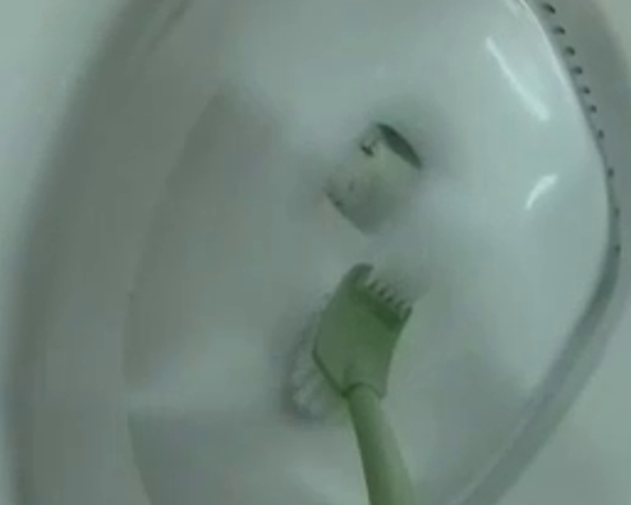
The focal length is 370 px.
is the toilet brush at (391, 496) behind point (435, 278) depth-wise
Nope
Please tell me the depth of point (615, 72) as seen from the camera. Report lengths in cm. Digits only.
21.0
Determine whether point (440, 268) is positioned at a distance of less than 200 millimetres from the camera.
Nope
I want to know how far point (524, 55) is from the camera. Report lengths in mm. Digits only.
251
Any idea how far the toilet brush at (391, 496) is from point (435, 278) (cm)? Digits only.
23.8
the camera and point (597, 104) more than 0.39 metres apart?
Nope
